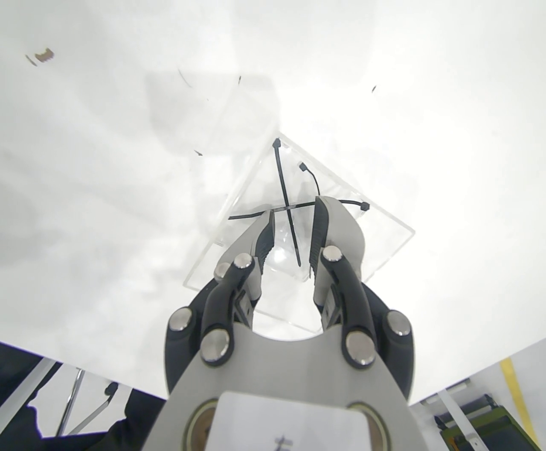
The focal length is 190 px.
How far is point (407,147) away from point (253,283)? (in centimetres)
12.9

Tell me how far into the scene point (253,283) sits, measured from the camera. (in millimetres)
85

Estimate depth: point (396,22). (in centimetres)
9.9

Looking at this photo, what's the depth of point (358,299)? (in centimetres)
6.8

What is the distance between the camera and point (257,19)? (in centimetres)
9.3

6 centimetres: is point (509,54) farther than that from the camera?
yes

